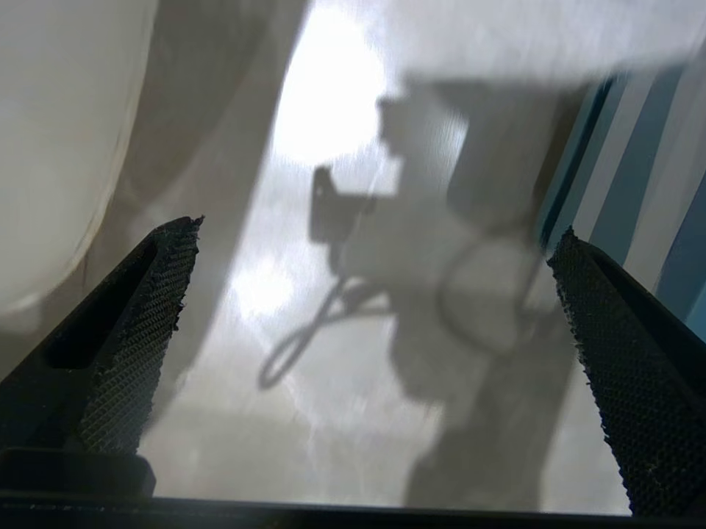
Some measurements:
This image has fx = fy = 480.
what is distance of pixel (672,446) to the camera 0.075 m
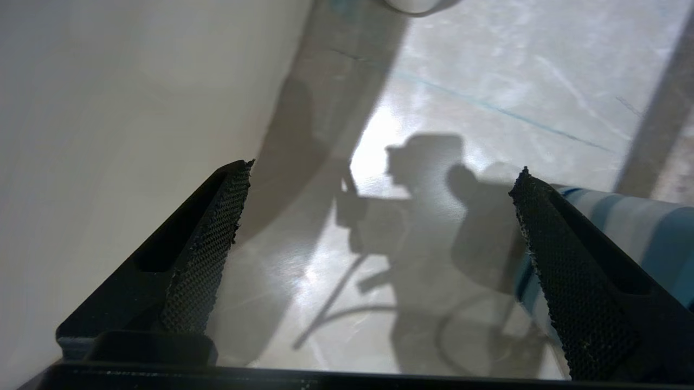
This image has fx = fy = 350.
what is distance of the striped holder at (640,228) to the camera 0.183 m
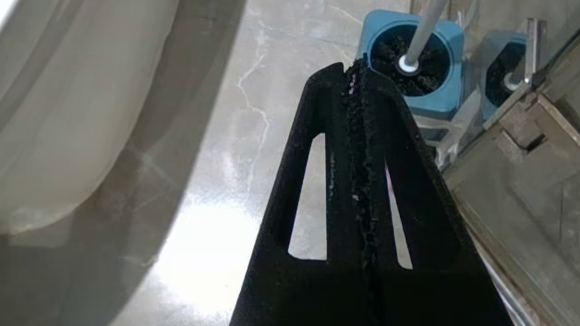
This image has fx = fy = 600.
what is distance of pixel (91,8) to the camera 0.527 m
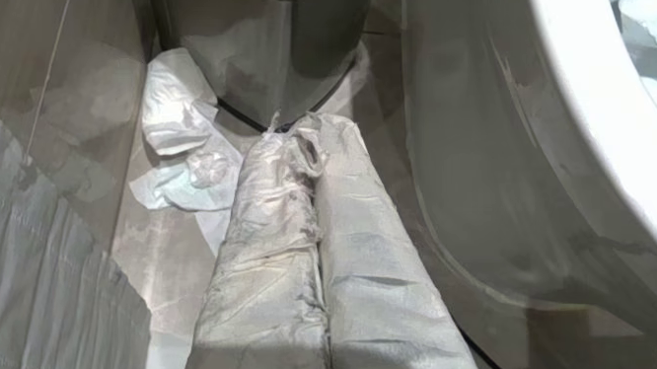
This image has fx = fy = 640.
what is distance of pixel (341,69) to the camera 0.780 m
